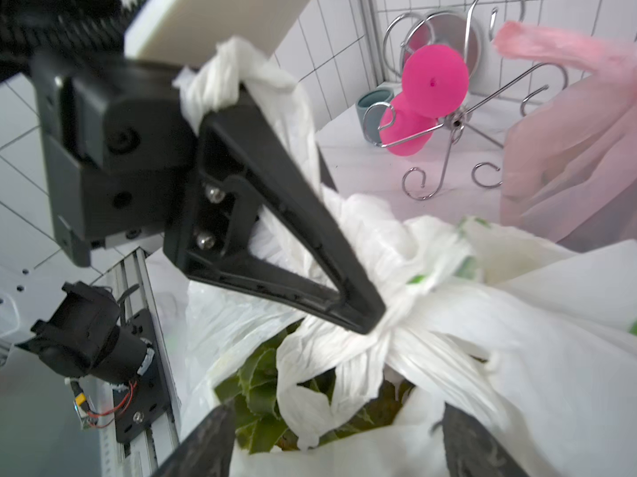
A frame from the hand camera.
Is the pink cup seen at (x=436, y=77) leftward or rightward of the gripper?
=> right
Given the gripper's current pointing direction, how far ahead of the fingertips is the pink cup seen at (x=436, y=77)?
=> 33 cm
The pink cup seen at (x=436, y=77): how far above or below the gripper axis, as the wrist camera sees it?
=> up 10 cm
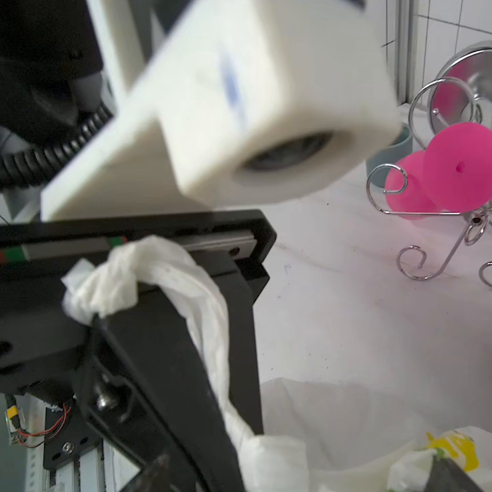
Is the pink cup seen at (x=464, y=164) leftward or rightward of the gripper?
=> right
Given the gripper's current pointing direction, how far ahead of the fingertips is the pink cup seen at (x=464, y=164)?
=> 28 cm
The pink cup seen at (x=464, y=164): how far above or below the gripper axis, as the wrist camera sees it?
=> up 4 cm
